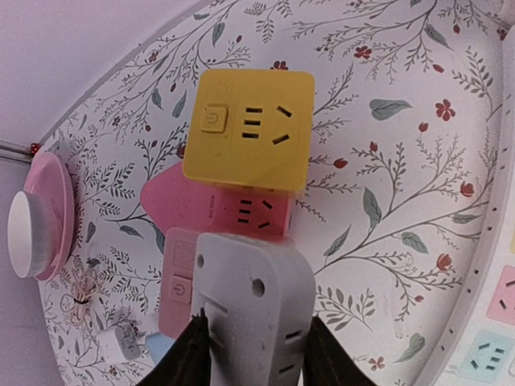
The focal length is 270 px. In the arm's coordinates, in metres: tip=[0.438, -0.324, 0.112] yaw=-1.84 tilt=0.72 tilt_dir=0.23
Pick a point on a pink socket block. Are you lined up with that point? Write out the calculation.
Pink socket block: pixel (175, 201)
Where the gripper would land if it went straight down: (256, 328)
Gap right in the image ~ -0.080 m
Gap up in the image ~ 0.058 m
Image right, in the arm's axes = (cos(yaw), sin(yaw)) = (cos(-1.84), sin(-1.84)) = (-0.266, -0.964)
Image up, in the arm's axes = (-sin(yaw), cos(yaw)) = (0.964, -0.266)
Move = gap right * image right + gap up * image up = -0.080 * (-0.266, -0.964) + 0.058 * (0.964, -0.266) = (0.077, 0.062) m
Target = tip + move = (0.438, -0.324) + (0.077, 0.062) = (0.515, -0.262) m
Distance to move = sqrt(0.077**2 + 0.062**2) = 0.099 m
Lined up (within 0.02 m)? 0.099 >= 0.02, so no
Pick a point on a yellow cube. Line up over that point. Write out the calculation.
Yellow cube: pixel (249, 137)
Where the gripper would land if it went straight down: (256, 328)
Gap right in the image ~ -0.009 m
Gap up in the image ~ 0.079 m
Image right, in the arm's axes = (cos(yaw), sin(yaw)) = (cos(-1.84), sin(-1.84)) = (-0.266, -0.964)
Image up, in the arm's axes = (-sin(yaw), cos(yaw)) = (0.964, -0.266)
Move = gap right * image right + gap up * image up = -0.009 * (-0.266, -0.964) + 0.079 * (0.964, -0.266) = (0.079, -0.012) m
Target = tip + move = (0.438, -0.324) + (0.079, -0.012) = (0.517, -0.336) m
Distance to move = sqrt(0.079**2 + (-0.012)**2) = 0.080 m
Lined up to begin with (within 0.02 m)? 0.080 >= 0.02, so no
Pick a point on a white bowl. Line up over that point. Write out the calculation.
White bowl: pixel (35, 229)
Where the gripper would land if it went straight down: (256, 328)
Gap right in the image ~ -0.313 m
Gap up in the image ~ 0.031 m
Image right, in the arm's axes = (cos(yaw), sin(yaw)) = (cos(-1.84), sin(-1.84)) = (-0.266, -0.964)
Image up, in the arm's axes = (-sin(yaw), cos(yaw)) = (0.964, -0.266)
Move = gap right * image right + gap up * image up = -0.313 * (-0.266, -0.964) + 0.031 * (0.964, -0.266) = (0.113, 0.293) m
Target = tip + move = (0.438, -0.324) + (0.113, 0.293) = (0.551, -0.031) m
Distance to move = sqrt(0.113**2 + 0.293**2) = 0.314 m
Lined up to begin with (within 0.02 m)? 0.314 >= 0.02, so no
